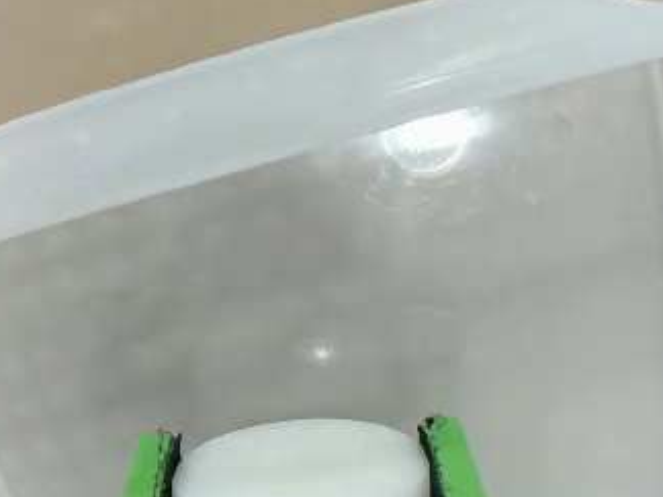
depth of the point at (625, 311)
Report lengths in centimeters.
about 17.5 centimeters
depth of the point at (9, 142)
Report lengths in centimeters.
about 7.6 centimeters
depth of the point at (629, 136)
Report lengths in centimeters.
about 16.2 centimeters
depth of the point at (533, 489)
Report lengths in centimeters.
about 18.7 centimeters
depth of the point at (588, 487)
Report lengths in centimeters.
about 18.9 centimeters
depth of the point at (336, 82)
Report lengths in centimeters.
about 7.8 centimeters
